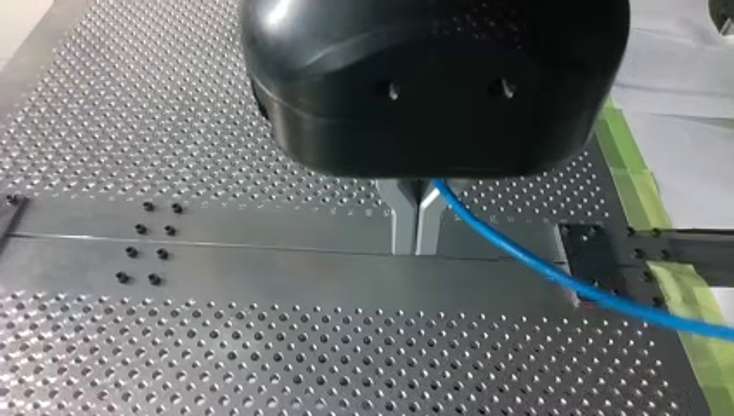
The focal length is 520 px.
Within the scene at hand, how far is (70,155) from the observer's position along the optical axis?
60.9 cm

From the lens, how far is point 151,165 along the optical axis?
60.7 centimetres

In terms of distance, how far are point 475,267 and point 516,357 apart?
0.102 m

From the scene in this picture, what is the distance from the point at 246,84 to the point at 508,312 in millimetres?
454

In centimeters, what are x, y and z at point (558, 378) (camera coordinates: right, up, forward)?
(16.7, -13.9, 47.6)

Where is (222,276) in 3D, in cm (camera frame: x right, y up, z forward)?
(-14.8, -5.1, 51.8)

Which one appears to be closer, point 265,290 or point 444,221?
point 265,290

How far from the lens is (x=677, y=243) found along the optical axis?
1.934ft

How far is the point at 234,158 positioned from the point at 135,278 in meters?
0.183

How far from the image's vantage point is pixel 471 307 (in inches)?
20.27

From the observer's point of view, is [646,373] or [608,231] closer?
[646,373]

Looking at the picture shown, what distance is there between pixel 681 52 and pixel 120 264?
2.910ft

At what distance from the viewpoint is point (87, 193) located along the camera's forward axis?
57.4 cm

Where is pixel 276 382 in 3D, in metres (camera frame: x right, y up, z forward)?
(-0.084, -0.137, 0.459)

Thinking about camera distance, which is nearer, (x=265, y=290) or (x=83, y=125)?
(x=265, y=290)

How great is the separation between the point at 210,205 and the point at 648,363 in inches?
18.33

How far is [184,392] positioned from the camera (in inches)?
17.46

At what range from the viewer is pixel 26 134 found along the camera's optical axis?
0.625 m

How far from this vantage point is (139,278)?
0.511 m

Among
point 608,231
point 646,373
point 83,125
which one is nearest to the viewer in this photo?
point 646,373

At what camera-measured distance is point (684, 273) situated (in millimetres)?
553

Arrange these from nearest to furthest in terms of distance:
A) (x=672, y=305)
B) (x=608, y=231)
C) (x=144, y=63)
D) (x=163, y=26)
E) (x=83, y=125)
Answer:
(x=672, y=305) < (x=608, y=231) < (x=83, y=125) < (x=144, y=63) < (x=163, y=26)

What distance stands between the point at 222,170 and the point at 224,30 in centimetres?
29.5
